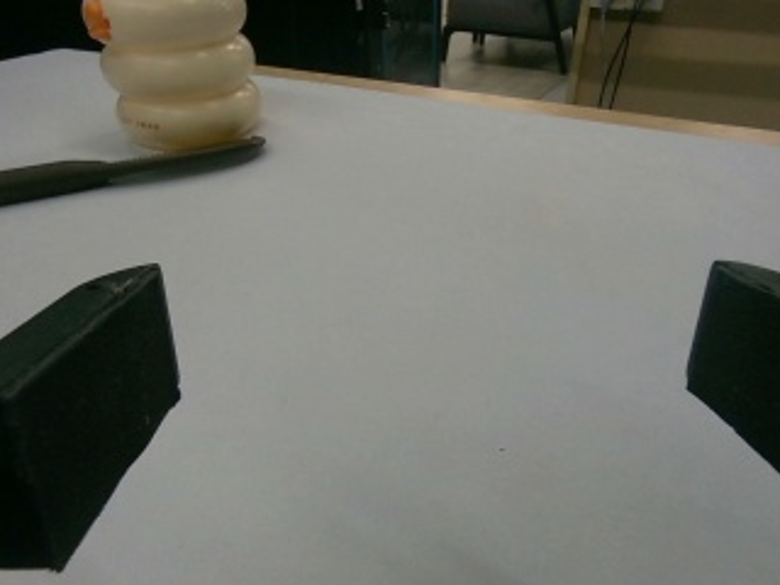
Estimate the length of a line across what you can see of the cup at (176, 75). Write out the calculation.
Actual size ≈ 9.6 cm
Edge pixels: (103, 75), (252, 75)
Apparent size = 252 − 103 = 149 px
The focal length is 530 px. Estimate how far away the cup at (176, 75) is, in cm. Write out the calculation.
Depth = focal length × actual size ÷ apparent size = 530 × 9.6 ÷ 149 = 34.1 cm
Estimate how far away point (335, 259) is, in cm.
25.1
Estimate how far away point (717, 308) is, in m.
0.086
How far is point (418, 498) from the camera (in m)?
0.149
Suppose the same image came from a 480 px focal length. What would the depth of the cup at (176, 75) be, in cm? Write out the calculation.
Depth = focal length × actual size ÷ apparent size = 480 × 9.6 ÷ 149 = 30.9 cm
